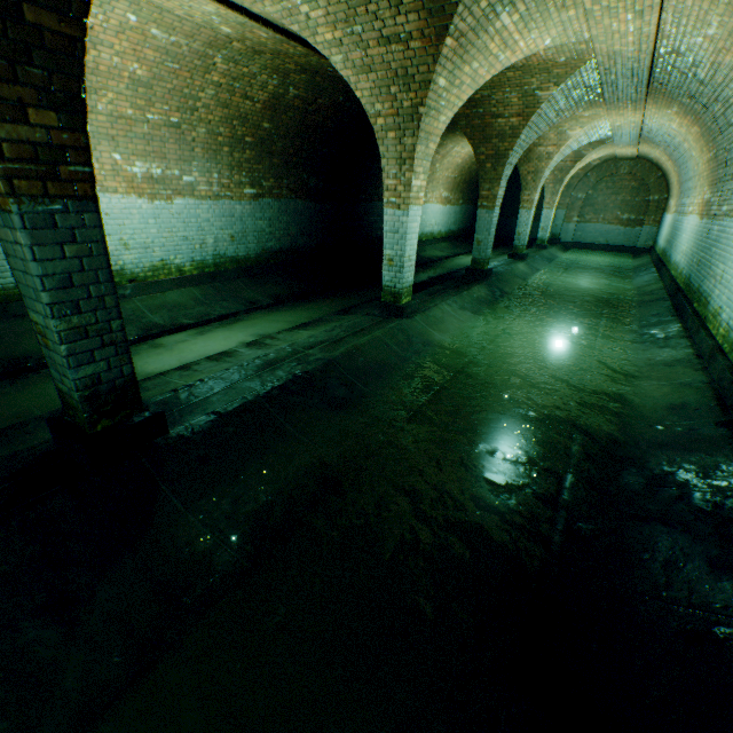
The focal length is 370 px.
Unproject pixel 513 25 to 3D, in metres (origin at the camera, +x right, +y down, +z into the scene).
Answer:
(1.93, -4.47, 4.81)

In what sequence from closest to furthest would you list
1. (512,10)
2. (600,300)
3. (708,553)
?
(708,553) < (512,10) < (600,300)

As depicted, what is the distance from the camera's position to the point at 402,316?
6598 mm

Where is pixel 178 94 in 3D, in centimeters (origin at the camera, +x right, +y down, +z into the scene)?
(-347, -501, 675)

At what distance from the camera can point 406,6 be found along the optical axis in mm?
4219

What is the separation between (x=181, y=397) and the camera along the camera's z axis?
381 cm

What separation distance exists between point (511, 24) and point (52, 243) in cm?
587

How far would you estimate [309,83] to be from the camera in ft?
26.6

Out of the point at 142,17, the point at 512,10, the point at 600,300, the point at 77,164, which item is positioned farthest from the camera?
the point at 600,300

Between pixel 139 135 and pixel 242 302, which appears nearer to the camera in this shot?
pixel 139 135

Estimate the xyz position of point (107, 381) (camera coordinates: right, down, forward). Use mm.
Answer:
(-1989, 119, 2811)

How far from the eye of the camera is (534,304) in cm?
998

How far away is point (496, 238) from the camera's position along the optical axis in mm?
24016

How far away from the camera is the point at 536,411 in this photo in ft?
15.6

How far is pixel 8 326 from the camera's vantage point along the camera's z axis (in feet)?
18.9

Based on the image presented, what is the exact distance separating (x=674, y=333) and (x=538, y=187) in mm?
8996

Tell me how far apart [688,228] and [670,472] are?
34.4 ft

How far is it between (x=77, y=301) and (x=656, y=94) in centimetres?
1170

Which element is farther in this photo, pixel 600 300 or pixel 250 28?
pixel 600 300

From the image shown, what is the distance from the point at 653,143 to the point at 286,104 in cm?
1380

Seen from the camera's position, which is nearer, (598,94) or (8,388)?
(8,388)

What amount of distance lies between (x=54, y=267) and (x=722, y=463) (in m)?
5.44

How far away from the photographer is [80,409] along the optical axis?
8.98 feet
